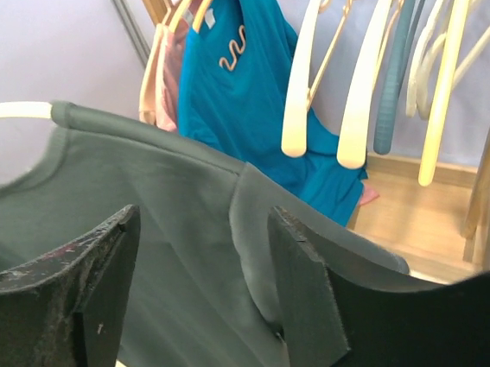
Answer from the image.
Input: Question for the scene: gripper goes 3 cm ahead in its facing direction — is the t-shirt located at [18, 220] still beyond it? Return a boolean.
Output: True
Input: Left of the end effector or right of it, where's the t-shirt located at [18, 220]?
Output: Left.
